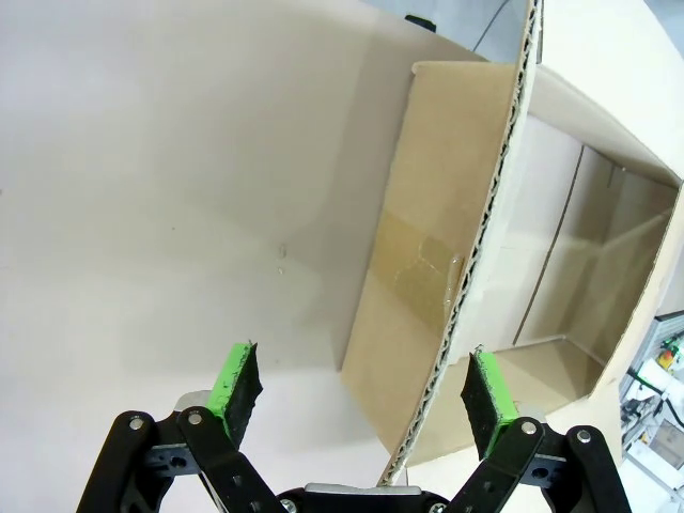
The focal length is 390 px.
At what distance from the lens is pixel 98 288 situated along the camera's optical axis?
0.214 metres

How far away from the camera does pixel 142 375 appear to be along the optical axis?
25.0 centimetres

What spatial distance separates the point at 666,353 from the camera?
145.2cm

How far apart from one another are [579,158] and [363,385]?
31.3 centimetres

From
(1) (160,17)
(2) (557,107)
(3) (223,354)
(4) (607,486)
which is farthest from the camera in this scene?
(3) (223,354)

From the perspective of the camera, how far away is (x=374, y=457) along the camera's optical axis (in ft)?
1.328

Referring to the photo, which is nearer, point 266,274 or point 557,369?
point 266,274

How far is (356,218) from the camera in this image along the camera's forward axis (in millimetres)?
271

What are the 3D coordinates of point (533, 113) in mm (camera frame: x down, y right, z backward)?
(-125, 161, -283)

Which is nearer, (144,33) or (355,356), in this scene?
(144,33)

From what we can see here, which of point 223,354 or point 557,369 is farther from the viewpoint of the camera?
point 557,369

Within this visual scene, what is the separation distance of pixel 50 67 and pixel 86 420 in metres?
0.255

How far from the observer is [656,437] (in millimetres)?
1710

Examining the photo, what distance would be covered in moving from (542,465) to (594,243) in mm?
428

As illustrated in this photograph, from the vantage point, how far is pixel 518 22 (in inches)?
49.29

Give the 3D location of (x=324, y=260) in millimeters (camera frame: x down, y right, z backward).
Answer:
(-1, -13, -274)

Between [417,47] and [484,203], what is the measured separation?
13.2 centimetres

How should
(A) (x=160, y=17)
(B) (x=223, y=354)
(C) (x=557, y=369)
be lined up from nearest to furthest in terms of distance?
(A) (x=160, y=17) < (B) (x=223, y=354) < (C) (x=557, y=369)

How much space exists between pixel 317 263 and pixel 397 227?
2.41 inches

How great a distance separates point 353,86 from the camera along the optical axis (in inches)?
9.09

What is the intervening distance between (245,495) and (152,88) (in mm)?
205

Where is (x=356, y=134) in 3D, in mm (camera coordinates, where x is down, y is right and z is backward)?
(-84, 9, -246)

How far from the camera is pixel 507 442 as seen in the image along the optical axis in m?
0.086
